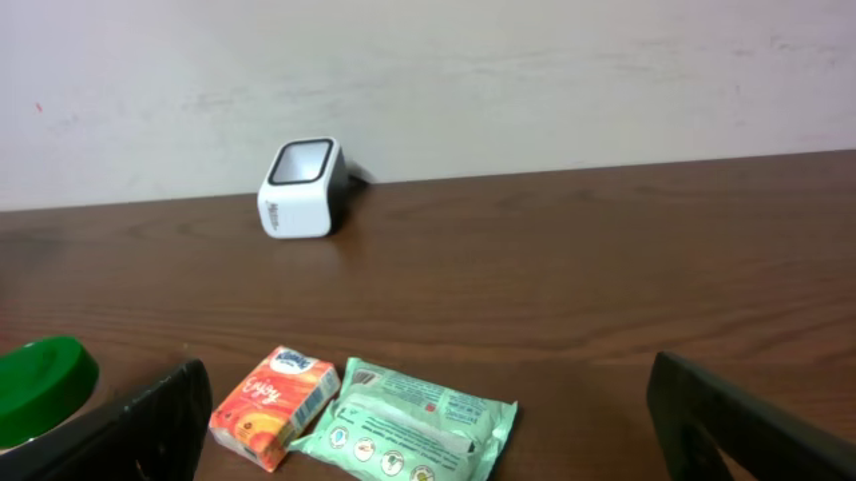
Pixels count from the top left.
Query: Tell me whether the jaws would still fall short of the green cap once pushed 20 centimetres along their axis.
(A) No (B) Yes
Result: A
